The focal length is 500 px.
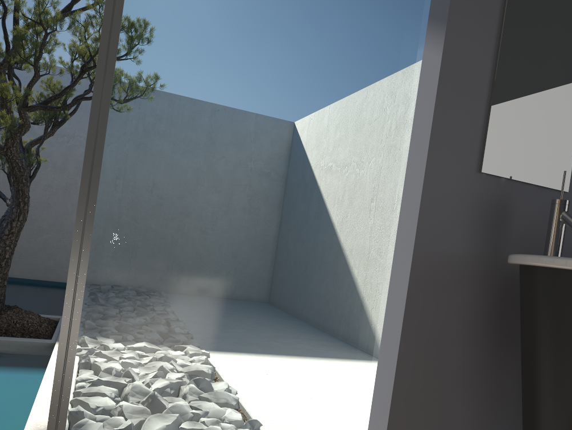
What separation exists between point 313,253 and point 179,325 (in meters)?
0.43

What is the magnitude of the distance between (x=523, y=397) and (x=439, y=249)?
452 mm

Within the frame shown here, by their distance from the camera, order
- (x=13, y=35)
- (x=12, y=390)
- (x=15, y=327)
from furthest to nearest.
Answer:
1. (x=15, y=327)
2. (x=13, y=35)
3. (x=12, y=390)

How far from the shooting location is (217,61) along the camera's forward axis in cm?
137

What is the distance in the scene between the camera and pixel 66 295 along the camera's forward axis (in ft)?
4.00

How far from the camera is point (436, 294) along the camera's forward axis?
4.81ft

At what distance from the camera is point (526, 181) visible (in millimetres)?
1566

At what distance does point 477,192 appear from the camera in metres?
1.52

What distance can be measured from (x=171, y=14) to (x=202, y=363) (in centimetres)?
91

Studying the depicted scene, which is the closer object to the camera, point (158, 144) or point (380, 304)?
point (158, 144)

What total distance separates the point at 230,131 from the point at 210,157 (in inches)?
3.6

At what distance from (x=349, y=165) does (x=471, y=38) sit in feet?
1.67

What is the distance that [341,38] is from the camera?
58.6 inches

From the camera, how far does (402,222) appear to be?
1513 millimetres

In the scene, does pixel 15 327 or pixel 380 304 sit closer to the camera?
pixel 380 304

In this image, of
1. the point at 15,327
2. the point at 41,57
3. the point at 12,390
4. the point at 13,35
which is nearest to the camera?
the point at 12,390

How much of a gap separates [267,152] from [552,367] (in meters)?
0.88

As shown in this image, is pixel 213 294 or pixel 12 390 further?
pixel 12 390

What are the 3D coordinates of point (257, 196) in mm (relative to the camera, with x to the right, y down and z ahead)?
(-79, -50, 1400)

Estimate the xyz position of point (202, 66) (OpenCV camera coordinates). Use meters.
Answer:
(-0.22, -0.39, 1.35)

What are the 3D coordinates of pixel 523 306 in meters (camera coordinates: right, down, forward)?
(0.59, 0.23, 1.24)

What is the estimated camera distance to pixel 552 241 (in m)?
1.45

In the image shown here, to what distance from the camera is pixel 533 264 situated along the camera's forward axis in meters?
1.14
